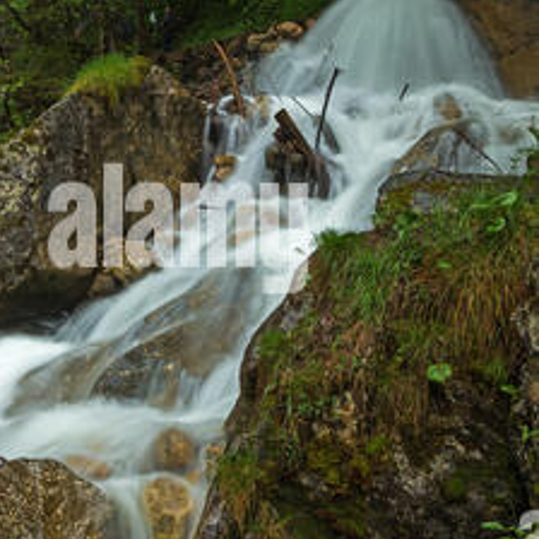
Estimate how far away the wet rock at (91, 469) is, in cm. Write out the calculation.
Endpoints: (66, 460), (111, 474)
Real span ≈ 28.9 cm
Span in the image = √((111 - 66)² + (474 - 460)²) = 47 px
Focal length ≈ 690 px
Depth = focal length × real span / span in the image = 690 × 28.9 / 47 = 424.3 cm
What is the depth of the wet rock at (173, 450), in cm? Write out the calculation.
Endpoints: (153, 451), (198, 451)
Real span ≈ 27.2 cm
Span in the image = 198 - 153 = 45 px
Depth = focal length × real span / span in the image = 690 × 27.2 / 45 = 417.1 cm
